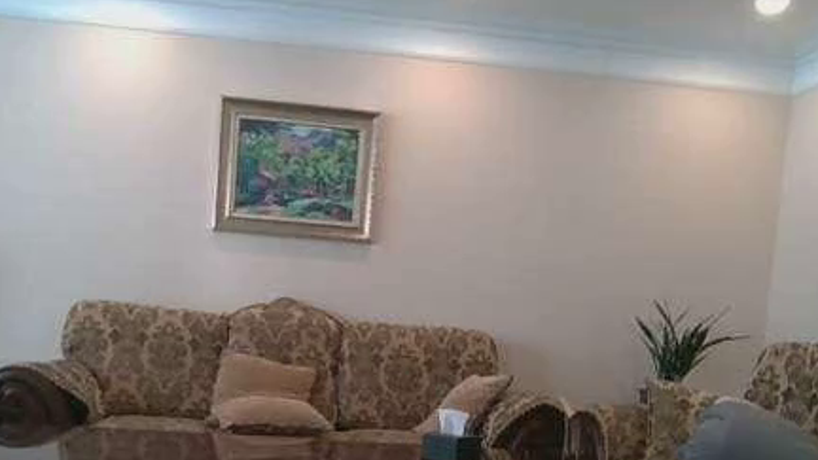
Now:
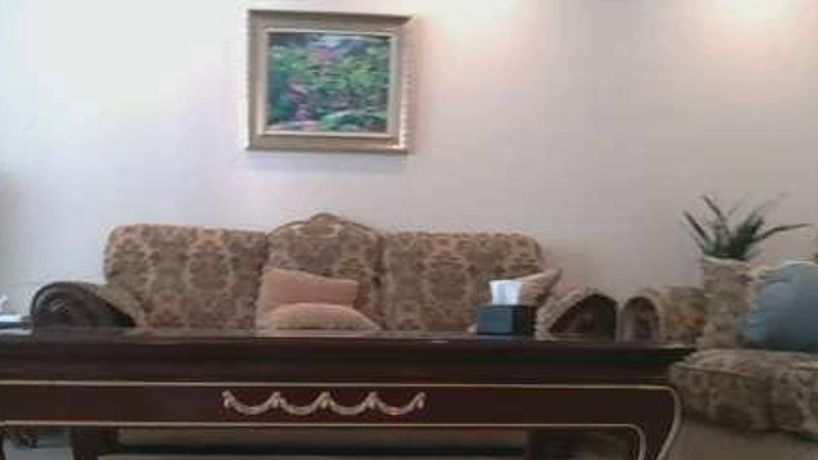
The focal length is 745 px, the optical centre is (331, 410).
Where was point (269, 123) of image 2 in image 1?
[237, 206]
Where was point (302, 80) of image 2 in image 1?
[271, 166]
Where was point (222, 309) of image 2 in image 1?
[178, 391]
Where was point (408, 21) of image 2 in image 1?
[377, 117]
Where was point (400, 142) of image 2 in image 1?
[364, 232]
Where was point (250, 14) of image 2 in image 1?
[224, 100]
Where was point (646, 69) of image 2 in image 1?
[604, 176]
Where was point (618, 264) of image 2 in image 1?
[571, 360]
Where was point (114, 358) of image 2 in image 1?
out of view
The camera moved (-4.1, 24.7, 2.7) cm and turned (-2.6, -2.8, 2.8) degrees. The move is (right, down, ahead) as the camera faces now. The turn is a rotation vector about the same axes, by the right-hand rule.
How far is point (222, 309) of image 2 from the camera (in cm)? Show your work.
In image 1: (178, 391)
Lens distortion: small
With the camera's turn undone = (178, 391) rotated by (2.6, 2.8, -2.8) degrees = (214, 364)
Shift in y = 364 − 309 = 55 px
Pixels from centre = 364 − 410 = -46 px
Depth = (focal length × move down − pixels from centre × move ahead) / shift = (745 × 24.7 − (-46) × 2.7) / 55 = (18401.5 − (-124.2)) / 55 = 18525.7 / 55 = 336.8 cm
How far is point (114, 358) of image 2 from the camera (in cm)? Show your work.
In image 1: out of view, so can't triangulate
Depth by eye ≈ 163.3 cm
